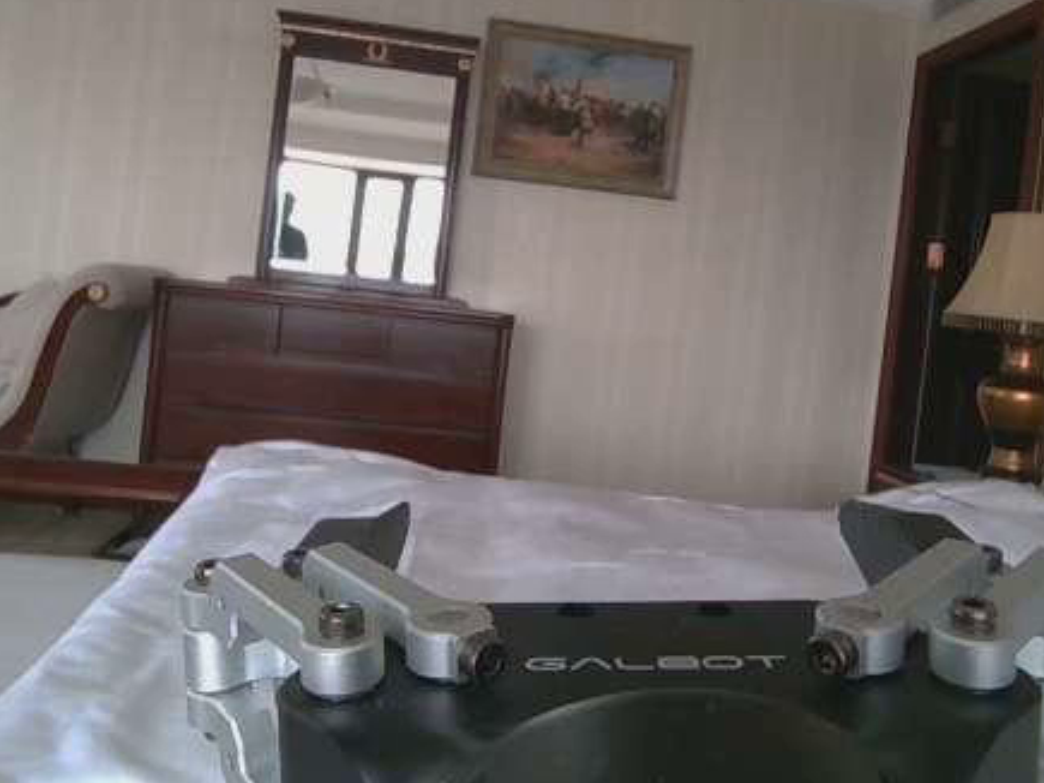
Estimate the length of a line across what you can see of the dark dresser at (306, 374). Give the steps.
Actual size ≈ 113.7 cm
Endpoints: (149, 370), (504, 381)
Size in pixels = sqrt((504 - 149)^2 + (381 - 370)^2) = 355 px
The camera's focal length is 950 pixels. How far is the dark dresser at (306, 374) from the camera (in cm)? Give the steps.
Depth = focal length * actual size / size in pixels = 950 * 113.7 / 355 = 304.3 cm
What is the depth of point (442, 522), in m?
1.298
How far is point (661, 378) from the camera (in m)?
3.756
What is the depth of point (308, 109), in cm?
348.9
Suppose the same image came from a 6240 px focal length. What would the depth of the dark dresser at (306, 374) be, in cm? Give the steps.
Depth = focal length * actual size / size in pixels = 6240 * 113.7 / 355 = 1998.6 cm
